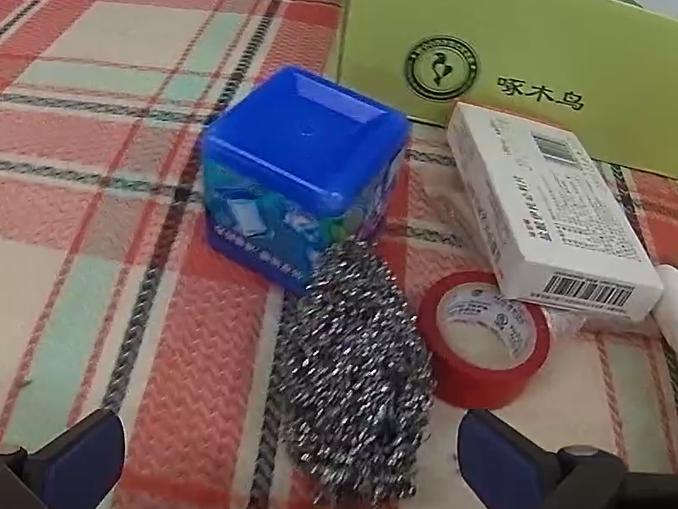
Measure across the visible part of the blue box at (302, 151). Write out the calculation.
Actual size ≈ 7.3 cm
Opposite edges: (249, 268), (334, 82)
Size in pixels = sqrt((334 - 249)^2 + (268 - 82)^2) = 205 px
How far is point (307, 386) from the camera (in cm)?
16.9
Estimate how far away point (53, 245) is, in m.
0.231
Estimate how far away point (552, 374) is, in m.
0.212
